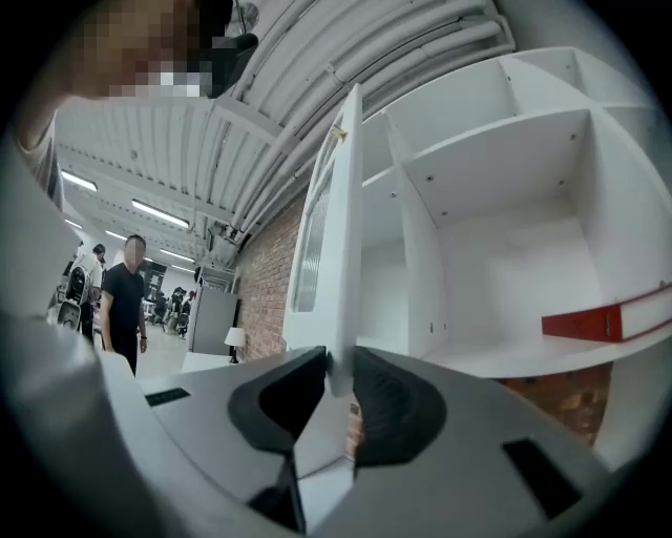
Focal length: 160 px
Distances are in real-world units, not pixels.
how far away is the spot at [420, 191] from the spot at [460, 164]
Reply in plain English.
The vector from the spot at [460, 164] to the spot at [420, 191] has a length of 0.097 m.
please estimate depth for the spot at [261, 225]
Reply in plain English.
Relative to the camera, the spot at [261, 225] sits at a depth of 2.291 m.
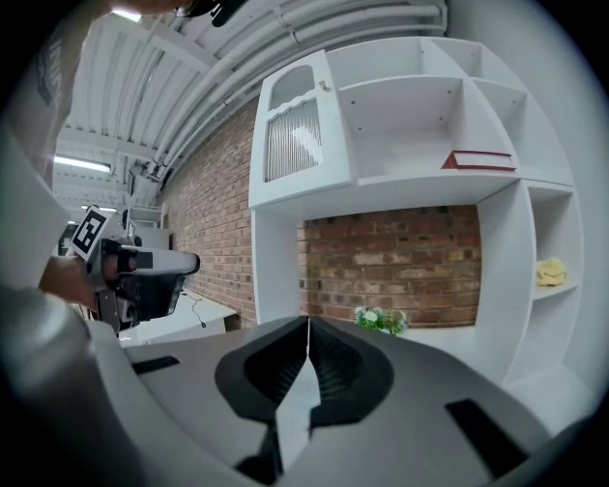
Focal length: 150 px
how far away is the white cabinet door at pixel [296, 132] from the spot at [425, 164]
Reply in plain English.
The vector from the spot at [425, 164] to the white cabinet door at pixel [296, 132] has a length of 0.452 m.
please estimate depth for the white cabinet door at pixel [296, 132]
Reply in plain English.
Relative to the camera, the white cabinet door at pixel [296, 132] sits at a depth of 0.350 m.
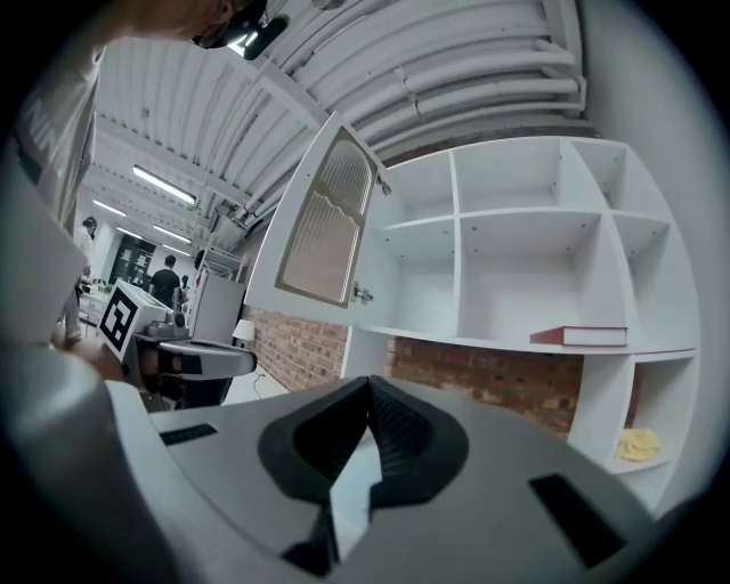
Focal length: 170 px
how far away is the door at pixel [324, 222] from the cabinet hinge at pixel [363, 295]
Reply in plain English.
The vector from the cabinet hinge at pixel [363, 295] to the door at pixel [324, 222] has a length of 0.238 m.
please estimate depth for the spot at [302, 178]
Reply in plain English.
Relative to the camera, the spot at [302, 178] sits at a depth of 0.346 m.
